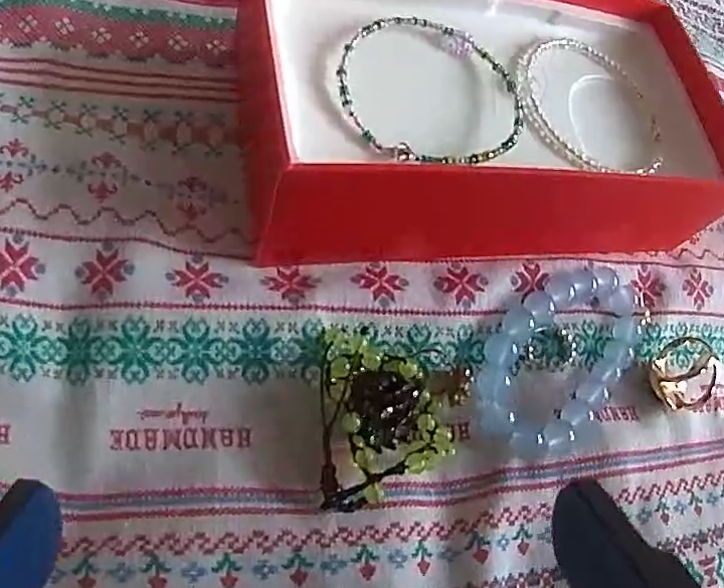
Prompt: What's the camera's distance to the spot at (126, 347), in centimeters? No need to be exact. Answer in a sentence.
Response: The camera is separated from the spot at (126, 347) by 17 cm.

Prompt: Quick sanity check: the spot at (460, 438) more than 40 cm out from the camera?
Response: No.

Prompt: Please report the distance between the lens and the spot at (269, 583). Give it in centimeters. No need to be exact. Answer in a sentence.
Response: The camera is separated from the spot at (269, 583) by 15 cm.

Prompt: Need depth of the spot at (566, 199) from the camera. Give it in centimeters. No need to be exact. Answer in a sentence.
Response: In this image, the depth of the spot at (566, 199) is roughly 18 cm.

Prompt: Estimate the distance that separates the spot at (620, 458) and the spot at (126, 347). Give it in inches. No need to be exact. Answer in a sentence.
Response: The spot at (620, 458) and the spot at (126, 347) sit about 7 in from each other.

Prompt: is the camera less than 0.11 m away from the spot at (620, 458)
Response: No.

